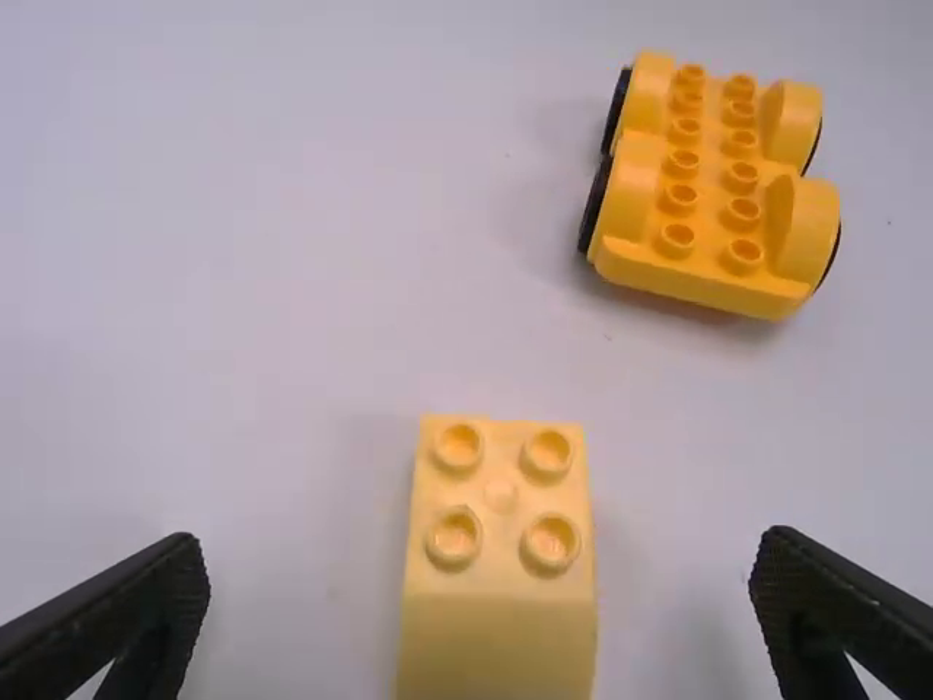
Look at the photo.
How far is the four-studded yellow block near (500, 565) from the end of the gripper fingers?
6 millimeters
